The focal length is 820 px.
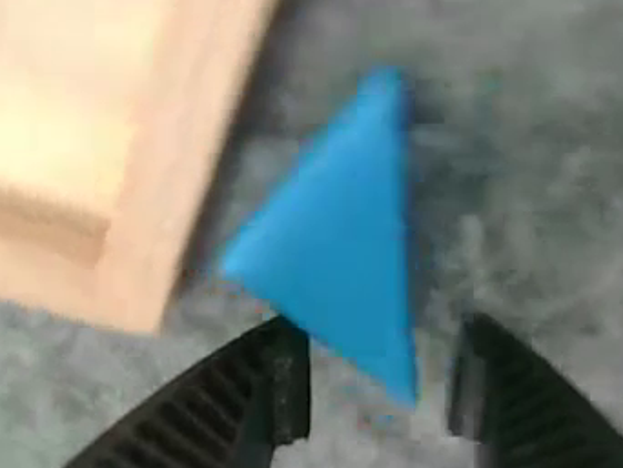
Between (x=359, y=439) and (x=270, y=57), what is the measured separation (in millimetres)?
71

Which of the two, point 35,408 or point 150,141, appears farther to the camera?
point 35,408

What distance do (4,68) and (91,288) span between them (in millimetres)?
32

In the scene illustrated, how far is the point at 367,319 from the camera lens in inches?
4.38

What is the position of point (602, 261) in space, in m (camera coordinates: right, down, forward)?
(0.044, 0.004, 0.124)

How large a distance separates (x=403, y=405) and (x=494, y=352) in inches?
1.26

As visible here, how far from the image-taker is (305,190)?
0.104m

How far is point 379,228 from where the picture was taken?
105 millimetres

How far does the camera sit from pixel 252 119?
4.55 inches

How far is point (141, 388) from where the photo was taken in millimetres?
144

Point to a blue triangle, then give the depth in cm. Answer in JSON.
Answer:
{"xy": [341, 239], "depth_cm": 10.6}

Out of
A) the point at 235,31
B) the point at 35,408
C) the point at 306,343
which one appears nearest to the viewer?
the point at 235,31

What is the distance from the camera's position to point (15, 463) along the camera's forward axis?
0.506 feet

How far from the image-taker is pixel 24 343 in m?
0.140

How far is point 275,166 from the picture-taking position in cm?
11.9

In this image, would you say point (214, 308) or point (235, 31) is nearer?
point (235, 31)

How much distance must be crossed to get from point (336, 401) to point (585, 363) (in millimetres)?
42

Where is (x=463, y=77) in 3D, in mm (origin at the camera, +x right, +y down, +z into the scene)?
(21, -21, 110)
